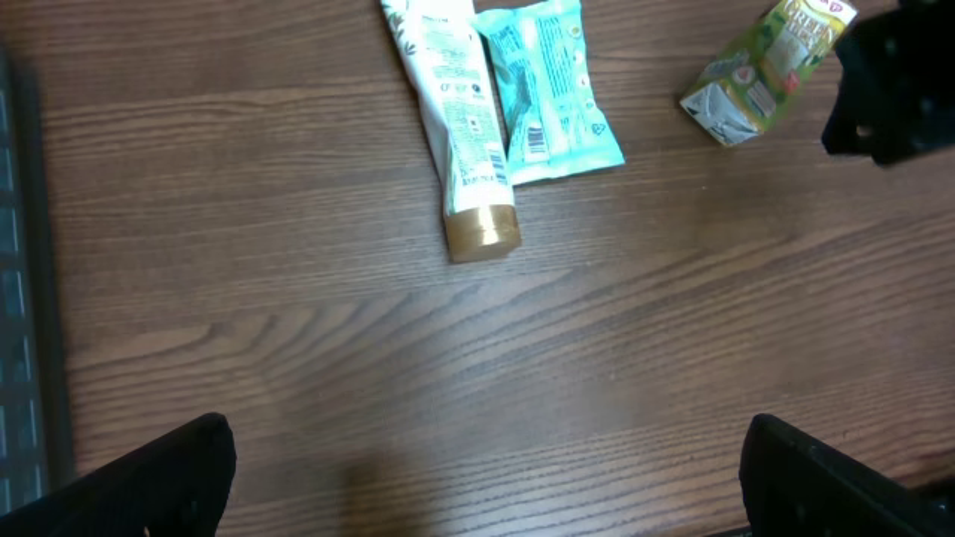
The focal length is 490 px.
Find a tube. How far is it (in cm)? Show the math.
Position in the image: (436, 36)
Endpoints: (427, 132), (496, 113)
Apparent size = sqrt((496 - 427)**2 + (132 - 113)**2) = 72 px
Real size ~ 4.9 cm
Depth = focal length * real size / apparent size = 490 * 4.9 / 72 = 33.3 cm
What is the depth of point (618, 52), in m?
0.38
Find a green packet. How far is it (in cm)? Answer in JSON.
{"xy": [564, 143], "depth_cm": 34.1}
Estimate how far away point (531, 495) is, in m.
0.34
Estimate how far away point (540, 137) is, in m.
0.34
